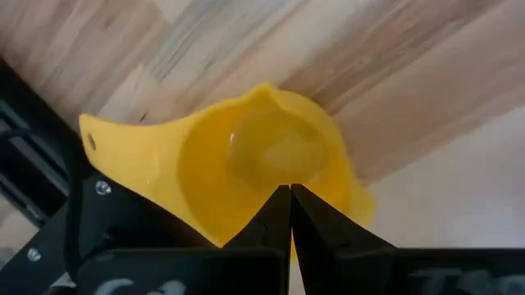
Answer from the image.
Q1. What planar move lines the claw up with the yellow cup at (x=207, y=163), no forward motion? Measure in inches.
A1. left by 1.6 inches, up by 0.1 inches

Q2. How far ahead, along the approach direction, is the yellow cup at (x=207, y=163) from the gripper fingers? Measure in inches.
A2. roughly 1.2 inches

